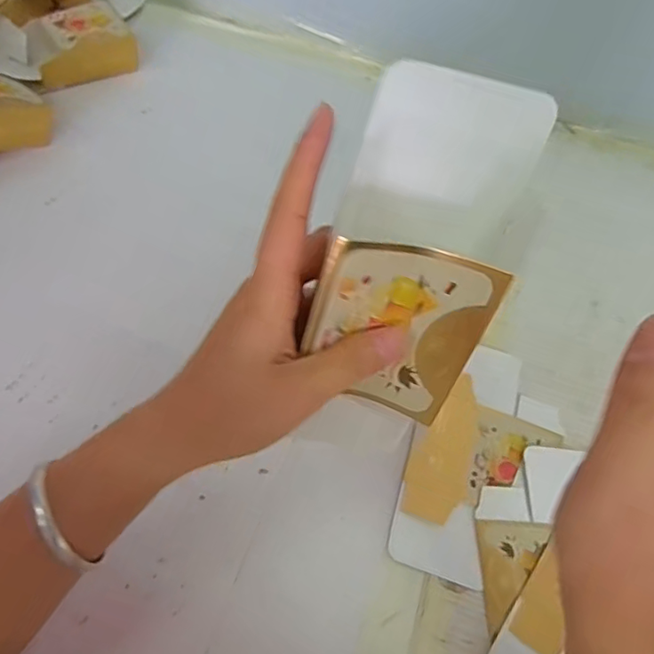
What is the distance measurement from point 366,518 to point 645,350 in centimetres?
24.4

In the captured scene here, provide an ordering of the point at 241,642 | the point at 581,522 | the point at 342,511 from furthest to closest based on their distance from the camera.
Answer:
1. the point at 342,511
2. the point at 241,642
3. the point at 581,522

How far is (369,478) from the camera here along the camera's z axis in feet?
1.282

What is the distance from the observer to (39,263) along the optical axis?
464 mm

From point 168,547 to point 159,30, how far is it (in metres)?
0.627

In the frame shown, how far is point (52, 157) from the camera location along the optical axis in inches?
20.13

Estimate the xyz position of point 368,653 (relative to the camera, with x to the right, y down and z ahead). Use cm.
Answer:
(2.5, 20.2, 33.2)

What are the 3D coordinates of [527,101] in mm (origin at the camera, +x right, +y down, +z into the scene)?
(74, -84, 223)

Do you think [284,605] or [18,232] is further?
[18,232]

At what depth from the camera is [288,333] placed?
0.222m

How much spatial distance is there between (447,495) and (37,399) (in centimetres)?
30.4

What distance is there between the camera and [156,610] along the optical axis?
0.322 m

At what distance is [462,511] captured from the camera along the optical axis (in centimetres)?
38.6

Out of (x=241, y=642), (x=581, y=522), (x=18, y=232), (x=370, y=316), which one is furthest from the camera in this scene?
(x=18, y=232)

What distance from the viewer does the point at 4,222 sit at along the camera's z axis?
46.0cm

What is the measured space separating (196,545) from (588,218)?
17.59 inches

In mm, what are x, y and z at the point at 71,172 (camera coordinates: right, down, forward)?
(-245, -145, 512)

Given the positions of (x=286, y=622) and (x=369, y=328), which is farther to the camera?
(x=286, y=622)

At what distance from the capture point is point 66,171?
0.510m

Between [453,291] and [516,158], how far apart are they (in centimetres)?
5.9

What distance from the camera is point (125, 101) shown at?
1.895 ft

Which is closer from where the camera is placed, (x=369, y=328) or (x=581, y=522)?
(x=581, y=522)

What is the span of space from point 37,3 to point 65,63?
0.133m
